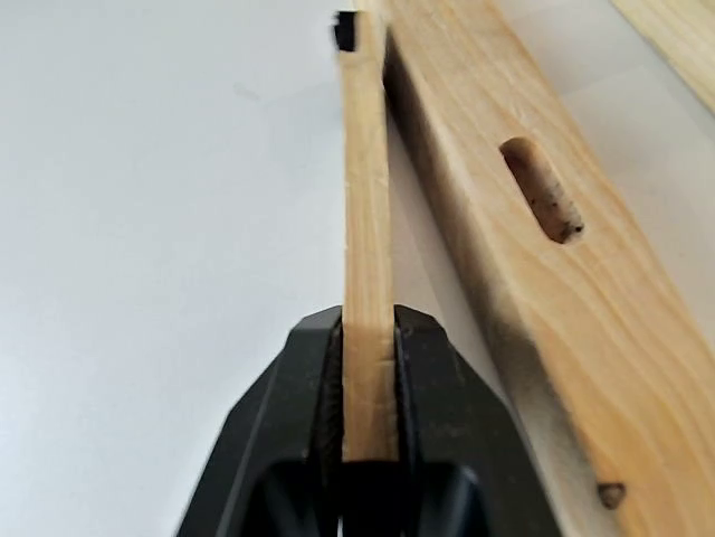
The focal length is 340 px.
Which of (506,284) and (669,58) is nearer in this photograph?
(506,284)

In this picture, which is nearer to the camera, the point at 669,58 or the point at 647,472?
the point at 647,472

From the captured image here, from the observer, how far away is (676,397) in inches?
2.62

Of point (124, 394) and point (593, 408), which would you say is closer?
point (593, 408)

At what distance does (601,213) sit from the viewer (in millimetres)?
82

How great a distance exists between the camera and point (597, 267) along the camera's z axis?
0.252 feet

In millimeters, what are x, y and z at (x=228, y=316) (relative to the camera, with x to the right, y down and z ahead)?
(-40, 7, 98)

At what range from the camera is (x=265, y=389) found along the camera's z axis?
0.063 m

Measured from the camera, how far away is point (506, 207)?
8.4cm

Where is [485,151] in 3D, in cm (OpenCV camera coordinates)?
(3.2, -3.8, 9.0)

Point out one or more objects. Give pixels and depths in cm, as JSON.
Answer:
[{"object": "thin crossbar", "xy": [364, 203], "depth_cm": 8.7}]

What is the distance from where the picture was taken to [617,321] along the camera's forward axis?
2.84 inches

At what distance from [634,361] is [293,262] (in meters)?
0.087

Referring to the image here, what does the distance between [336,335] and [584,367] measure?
0.051 metres

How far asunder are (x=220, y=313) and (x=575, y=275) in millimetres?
93

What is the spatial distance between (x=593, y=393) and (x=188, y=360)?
9.8 cm

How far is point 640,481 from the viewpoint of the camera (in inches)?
2.40

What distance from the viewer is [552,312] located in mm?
73
